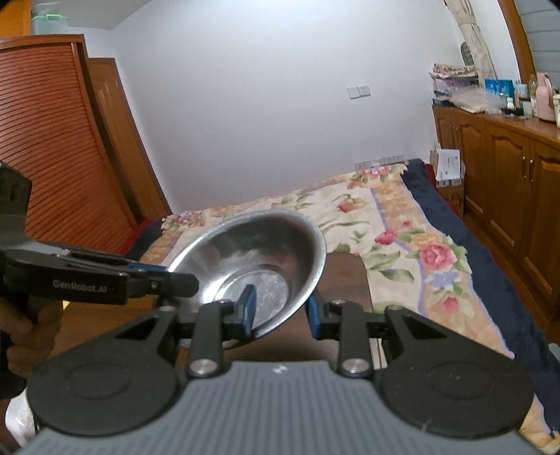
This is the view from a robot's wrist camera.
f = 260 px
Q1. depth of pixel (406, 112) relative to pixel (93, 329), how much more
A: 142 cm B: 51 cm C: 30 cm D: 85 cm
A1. A

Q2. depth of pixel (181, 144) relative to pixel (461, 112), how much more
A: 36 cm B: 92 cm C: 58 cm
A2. B

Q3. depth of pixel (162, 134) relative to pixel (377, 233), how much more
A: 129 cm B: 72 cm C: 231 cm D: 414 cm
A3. A

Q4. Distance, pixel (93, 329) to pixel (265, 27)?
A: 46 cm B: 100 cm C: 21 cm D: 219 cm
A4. D

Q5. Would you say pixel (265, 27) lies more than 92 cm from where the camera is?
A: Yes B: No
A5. A

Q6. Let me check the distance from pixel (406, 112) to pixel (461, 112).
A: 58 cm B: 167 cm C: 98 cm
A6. A

